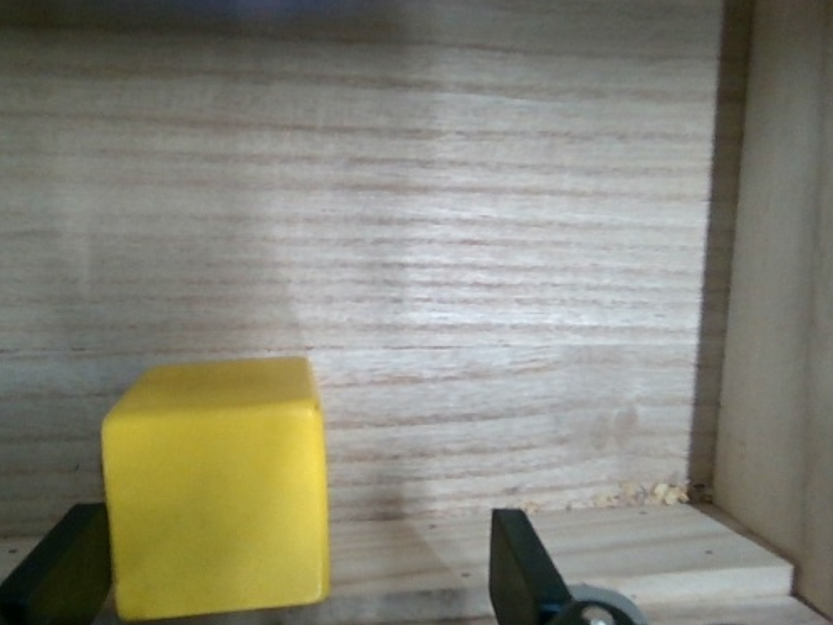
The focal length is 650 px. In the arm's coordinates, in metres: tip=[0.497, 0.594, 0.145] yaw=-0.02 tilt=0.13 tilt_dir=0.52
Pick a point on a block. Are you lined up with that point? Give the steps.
Block: at (215, 488)
Going straight down, the gripper lands at: (305, 524)
Error right in the image ≈ -0.020 m
Error up in the image ≈ 0.017 m
Image right, in the arm's axes = (cos(yaw), sin(yaw)) = (cos(-0.02), sin(-0.02)) = (1.000, -0.020)
Image up, in the arm's axes = (-sin(yaw), cos(yaw)) = (0.020, 1.000)
Move = error right × image right + error up × image up = -0.020 × (1.000, -0.020) + 0.017 × (0.020, 1.000) = (-0.020, 0.017) m
New position = tip + move = (0.497, 0.594) + (-0.020, 0.017) = (0.477, 0.611) m
Distance to move = √((-0.020)² + 0.017²) = 0.026 m
Lined up (within 0.02 m)? 0.026 ≥ 0.02, so no
